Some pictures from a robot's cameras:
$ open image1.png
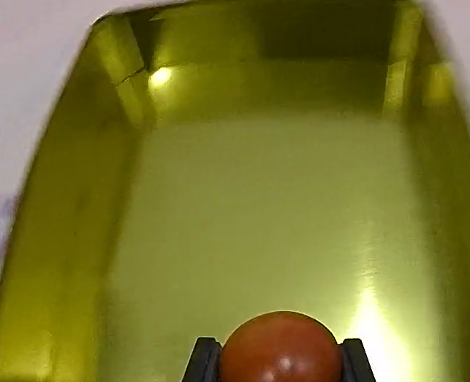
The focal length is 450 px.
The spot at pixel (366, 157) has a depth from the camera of 0.209 m.
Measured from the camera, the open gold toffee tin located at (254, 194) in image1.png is 0.206 m away.
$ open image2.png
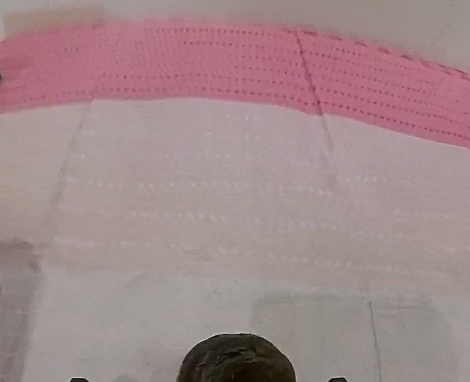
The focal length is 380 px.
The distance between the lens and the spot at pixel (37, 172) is 0.193 m.
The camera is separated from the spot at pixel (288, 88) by 0.265 m.
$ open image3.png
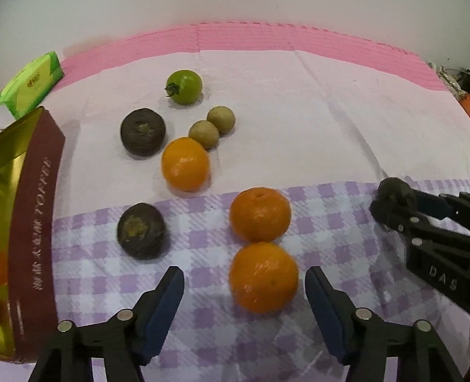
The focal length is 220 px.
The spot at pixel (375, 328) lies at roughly 0.056 m from the camera.
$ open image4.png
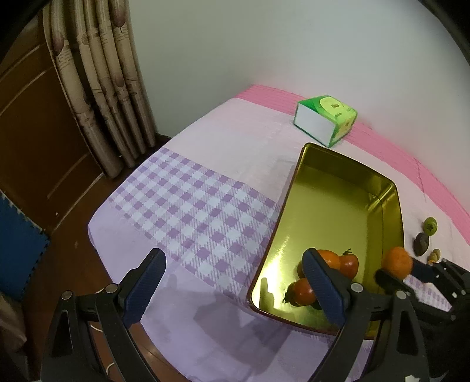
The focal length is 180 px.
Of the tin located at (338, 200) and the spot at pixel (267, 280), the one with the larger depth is the tin located at (338, 200).
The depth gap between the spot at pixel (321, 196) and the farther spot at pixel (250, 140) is 0.072 m.
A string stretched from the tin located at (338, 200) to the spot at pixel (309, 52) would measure 0.408 m.
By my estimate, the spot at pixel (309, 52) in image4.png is 0.332 m from the camera.
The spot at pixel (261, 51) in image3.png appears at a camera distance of 0.287 m.
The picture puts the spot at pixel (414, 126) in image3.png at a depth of 0.235 m.
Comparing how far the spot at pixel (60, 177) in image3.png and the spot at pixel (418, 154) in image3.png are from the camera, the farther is the spot at pixel (418, 154) in image3.png.
